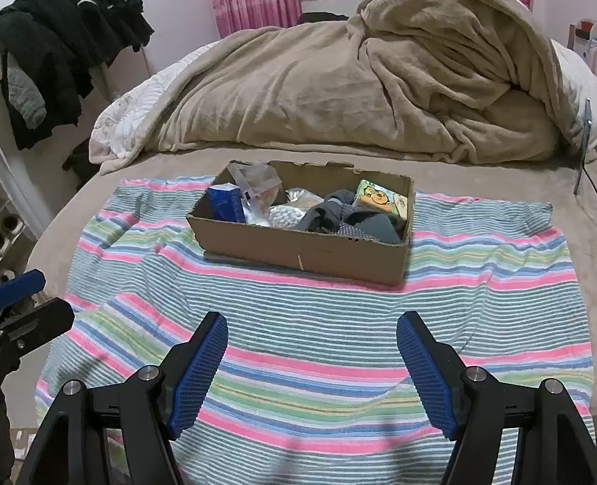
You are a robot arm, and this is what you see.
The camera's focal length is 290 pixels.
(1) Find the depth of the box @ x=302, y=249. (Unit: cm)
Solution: 30.1 centimeters
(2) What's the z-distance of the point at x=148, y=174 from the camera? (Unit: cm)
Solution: 61.4 centimeters
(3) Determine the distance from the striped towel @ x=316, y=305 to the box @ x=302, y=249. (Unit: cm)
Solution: 6.1 centimeters
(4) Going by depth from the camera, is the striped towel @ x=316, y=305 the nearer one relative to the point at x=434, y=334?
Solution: No
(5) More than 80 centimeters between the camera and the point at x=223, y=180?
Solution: No
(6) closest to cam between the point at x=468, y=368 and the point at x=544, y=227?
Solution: The point at x=468, y=368
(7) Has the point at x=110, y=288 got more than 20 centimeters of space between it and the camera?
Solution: Yes
